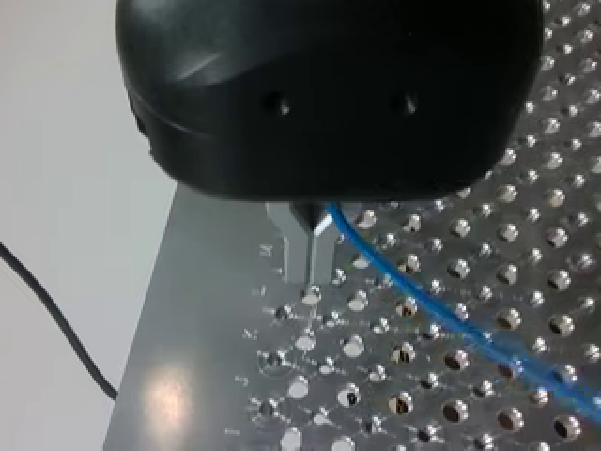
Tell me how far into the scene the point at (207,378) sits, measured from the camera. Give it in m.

0.230 m

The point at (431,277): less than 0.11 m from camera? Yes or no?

no

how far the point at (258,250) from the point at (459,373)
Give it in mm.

98 mm

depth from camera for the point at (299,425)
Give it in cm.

22.1 cm

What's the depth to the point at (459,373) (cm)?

22.8 cm

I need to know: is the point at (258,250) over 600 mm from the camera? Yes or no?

no

